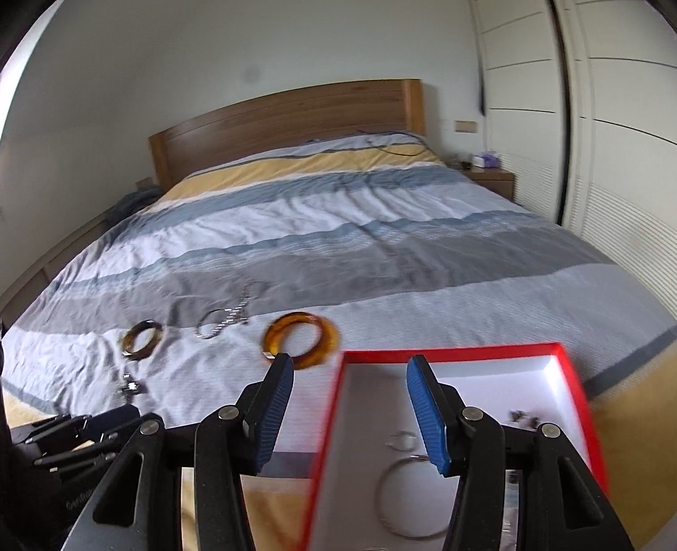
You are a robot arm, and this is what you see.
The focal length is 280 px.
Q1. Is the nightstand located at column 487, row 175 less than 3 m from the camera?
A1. yes

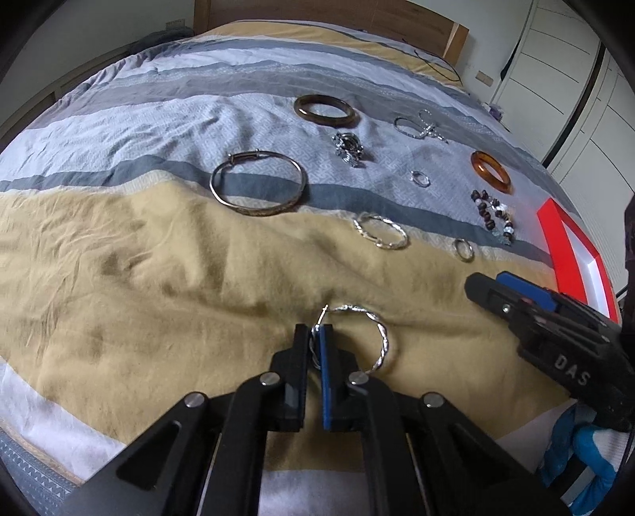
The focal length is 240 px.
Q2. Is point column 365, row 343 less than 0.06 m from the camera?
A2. no

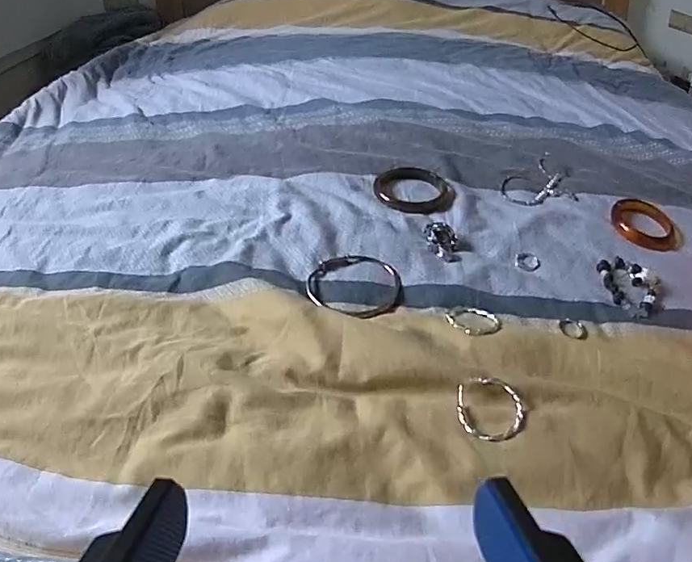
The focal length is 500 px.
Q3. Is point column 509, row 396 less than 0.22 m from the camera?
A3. no

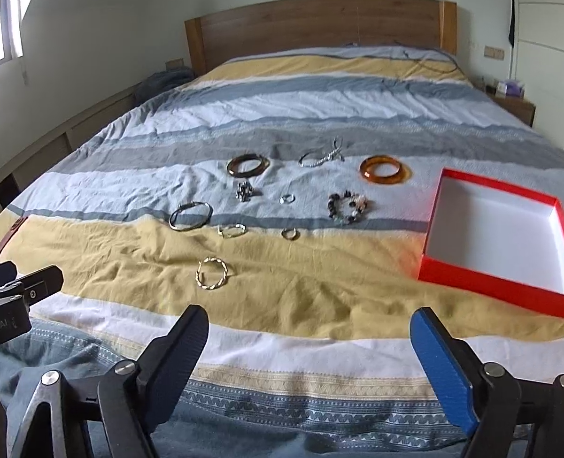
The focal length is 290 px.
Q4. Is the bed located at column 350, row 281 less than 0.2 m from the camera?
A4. no

